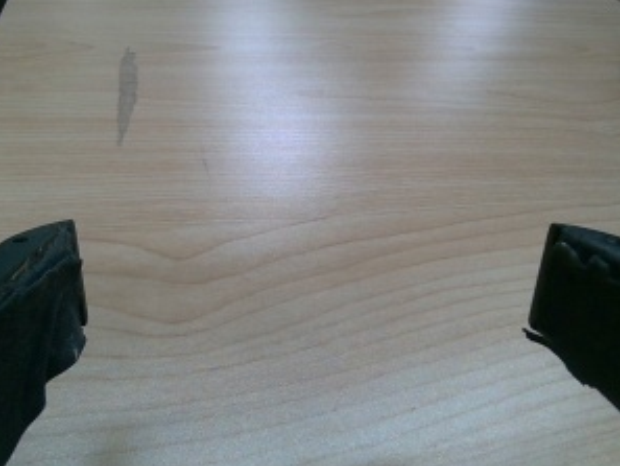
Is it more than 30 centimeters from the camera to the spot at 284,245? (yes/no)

No.

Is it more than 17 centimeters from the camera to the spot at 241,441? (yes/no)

No.

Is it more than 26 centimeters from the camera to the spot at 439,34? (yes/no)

Yes.

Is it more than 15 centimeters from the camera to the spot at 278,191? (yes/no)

Yes.

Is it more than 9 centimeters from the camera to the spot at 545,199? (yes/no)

Yes.

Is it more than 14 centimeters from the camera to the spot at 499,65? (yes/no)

Yes.

